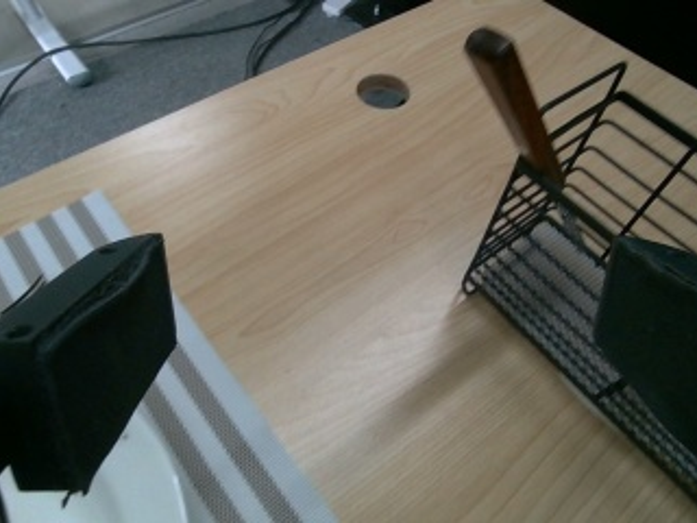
Question: how far away is the surface at 258,460 from the camera in this shot
(Unit: cm)
Answer: 25.9 cm

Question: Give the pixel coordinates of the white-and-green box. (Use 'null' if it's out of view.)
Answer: null

